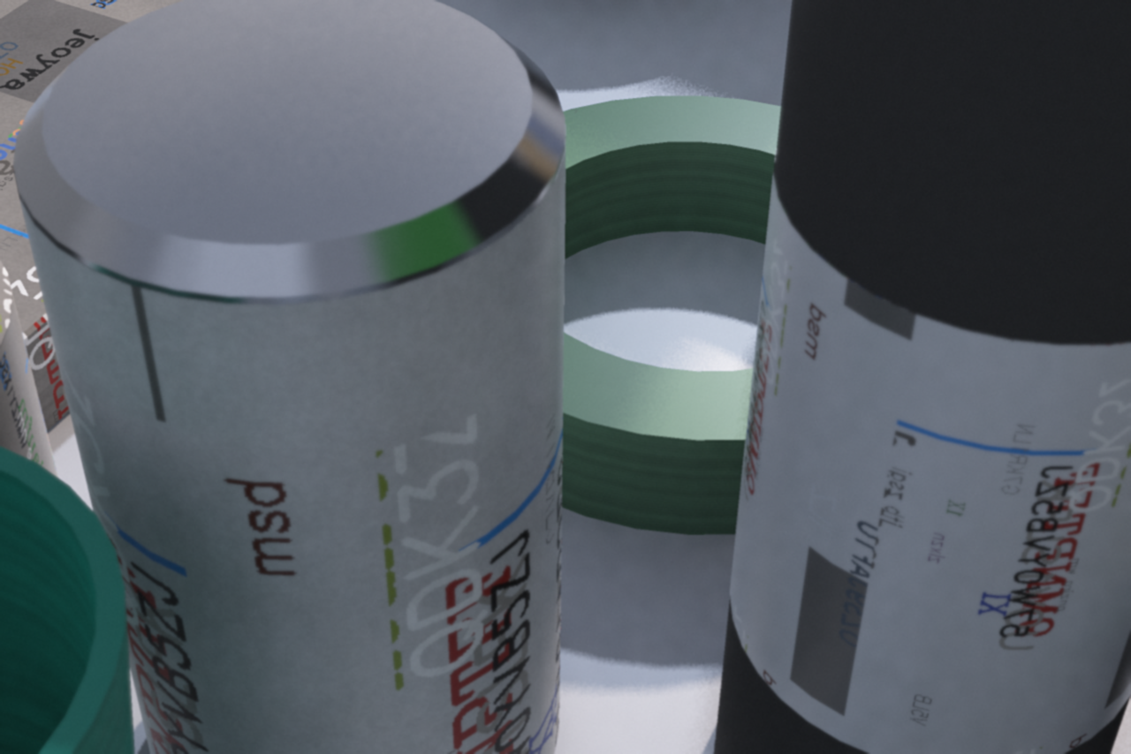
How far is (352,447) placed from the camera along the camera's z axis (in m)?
0.205

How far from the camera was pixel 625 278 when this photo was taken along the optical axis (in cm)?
38.5

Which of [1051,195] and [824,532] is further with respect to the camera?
[824,532]

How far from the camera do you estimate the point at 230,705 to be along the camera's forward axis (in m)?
0.238

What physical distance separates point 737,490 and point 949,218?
14.1 centimetres

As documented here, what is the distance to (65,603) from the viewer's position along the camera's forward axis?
20.7 centimetres

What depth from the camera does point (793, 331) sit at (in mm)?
212

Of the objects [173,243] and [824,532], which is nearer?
[173,243]

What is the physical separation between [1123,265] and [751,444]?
0.066 metres

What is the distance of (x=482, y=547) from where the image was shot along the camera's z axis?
0.228m

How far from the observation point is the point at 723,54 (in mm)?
456

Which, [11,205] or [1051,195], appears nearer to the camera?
[1051,195]

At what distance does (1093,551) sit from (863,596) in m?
0.029

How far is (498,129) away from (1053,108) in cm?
6.5

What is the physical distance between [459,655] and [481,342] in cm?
5.2

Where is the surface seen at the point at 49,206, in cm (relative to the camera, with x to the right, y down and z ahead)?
(-5.8, -1.9, 19.9)

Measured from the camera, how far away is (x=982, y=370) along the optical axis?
0.636 feet

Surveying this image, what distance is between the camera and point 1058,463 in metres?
0.201

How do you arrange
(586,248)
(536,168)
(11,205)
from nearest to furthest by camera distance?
(536,168), (11,205), (586,248)

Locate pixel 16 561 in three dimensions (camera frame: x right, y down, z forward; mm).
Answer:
(-65, 22, 211)

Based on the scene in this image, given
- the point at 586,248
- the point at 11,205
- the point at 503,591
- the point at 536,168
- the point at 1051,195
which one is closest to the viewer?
the point at 1051,195

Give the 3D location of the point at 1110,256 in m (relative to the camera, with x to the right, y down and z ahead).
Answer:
(0.056, -0.012, 0.182)
